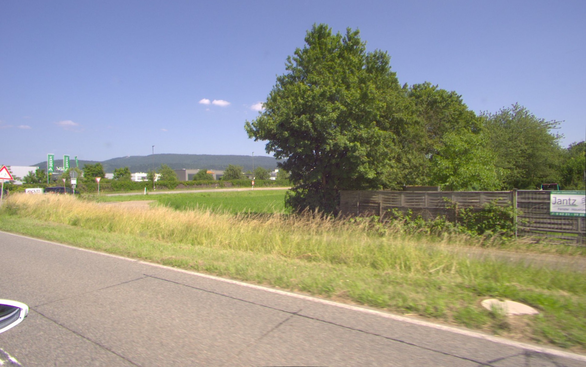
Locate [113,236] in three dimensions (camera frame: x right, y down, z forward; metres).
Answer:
(-5.79, 1.47, 9.67)

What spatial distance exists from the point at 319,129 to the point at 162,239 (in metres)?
6.79

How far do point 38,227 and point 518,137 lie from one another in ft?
157

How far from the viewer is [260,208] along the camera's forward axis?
2599 cm

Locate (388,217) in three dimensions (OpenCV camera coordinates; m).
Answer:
(4.32, 1.26, 13.68)

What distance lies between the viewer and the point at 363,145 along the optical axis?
12.5m

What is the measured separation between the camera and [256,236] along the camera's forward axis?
8845mm

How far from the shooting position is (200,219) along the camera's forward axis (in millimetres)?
10961

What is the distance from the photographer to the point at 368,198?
14.2 m

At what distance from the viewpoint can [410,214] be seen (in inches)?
518

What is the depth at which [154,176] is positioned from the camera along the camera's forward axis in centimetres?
7152

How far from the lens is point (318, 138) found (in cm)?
1460

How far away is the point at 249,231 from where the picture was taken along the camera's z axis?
810 centimetres

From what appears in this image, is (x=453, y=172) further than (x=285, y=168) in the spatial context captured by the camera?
Yes

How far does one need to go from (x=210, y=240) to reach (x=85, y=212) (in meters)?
8.37

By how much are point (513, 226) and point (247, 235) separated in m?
9.79

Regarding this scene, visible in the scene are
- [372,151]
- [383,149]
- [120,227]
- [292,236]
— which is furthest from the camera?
[372,151]

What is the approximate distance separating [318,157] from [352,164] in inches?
72.7

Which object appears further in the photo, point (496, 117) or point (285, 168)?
point (496, 117)

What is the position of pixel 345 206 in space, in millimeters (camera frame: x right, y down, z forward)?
(2545, 822, 14753)

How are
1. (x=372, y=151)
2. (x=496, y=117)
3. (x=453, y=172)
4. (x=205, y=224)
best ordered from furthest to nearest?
(x=496, y=117) > (x=453, y=172) > (x=372, y=151) > (x=205, y=224)

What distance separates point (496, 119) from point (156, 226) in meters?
53.9

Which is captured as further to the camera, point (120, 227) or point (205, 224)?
point (120, 227)
